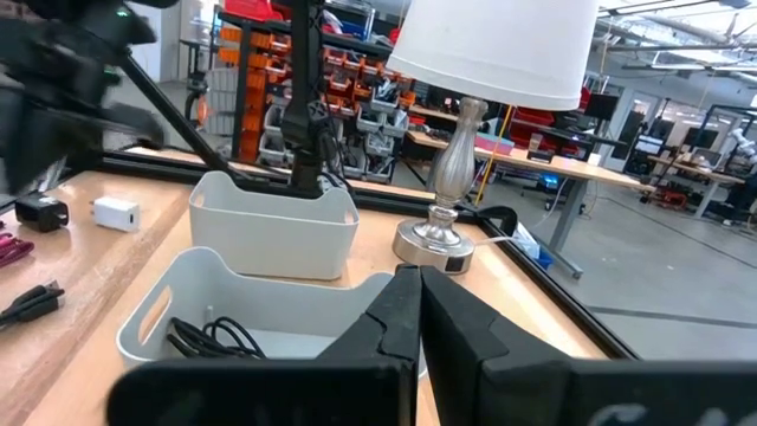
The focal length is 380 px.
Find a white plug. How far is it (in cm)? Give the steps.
Pixel: (116, 213)
Endpoints: (113, 229), (119, 199)
Size in pixels = √((119 − 113)² + (229 − 199)²) = 31 px
True size ≈ 3.9 cm
Distance = focal length × true size ÷ size in pixels = 380 × 3.9 ÷ 31 = 47.8 cm
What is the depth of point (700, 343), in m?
2.235
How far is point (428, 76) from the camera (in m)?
0.432
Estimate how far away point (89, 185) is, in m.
0.571
